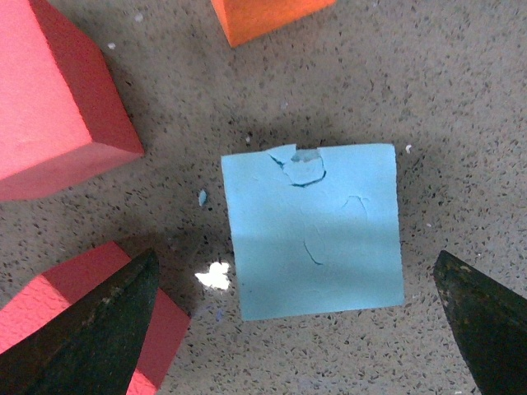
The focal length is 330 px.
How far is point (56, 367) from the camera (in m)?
0.06
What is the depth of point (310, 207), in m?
0.11
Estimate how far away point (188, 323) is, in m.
0.16
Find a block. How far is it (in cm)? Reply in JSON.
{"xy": [67, 129], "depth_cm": 10.4}
